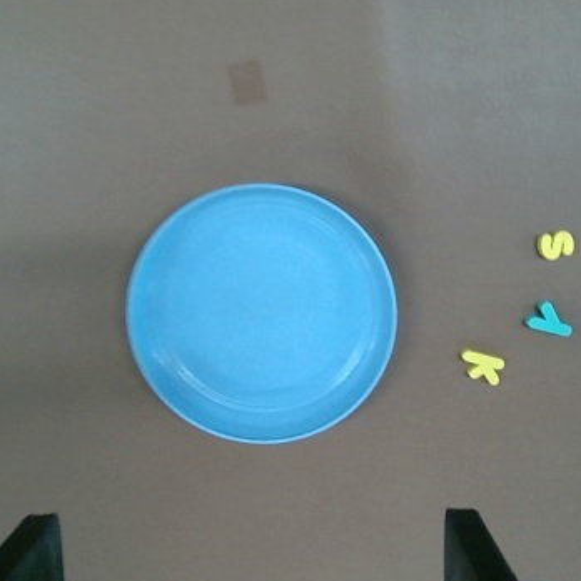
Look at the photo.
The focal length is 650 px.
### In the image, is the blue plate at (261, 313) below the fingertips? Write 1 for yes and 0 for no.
0.

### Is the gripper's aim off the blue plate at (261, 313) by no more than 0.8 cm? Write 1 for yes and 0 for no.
0

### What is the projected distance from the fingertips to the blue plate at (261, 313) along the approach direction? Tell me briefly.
Looks like 32.9 cm.

